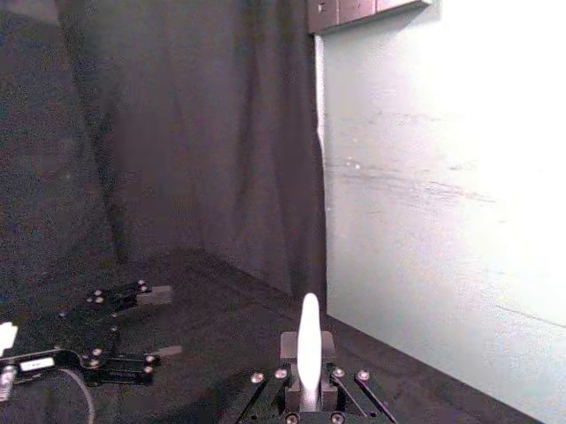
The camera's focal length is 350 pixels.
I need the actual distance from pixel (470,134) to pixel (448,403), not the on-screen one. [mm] 451 mm
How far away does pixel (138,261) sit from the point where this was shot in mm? 783 mm
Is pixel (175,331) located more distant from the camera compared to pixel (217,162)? no
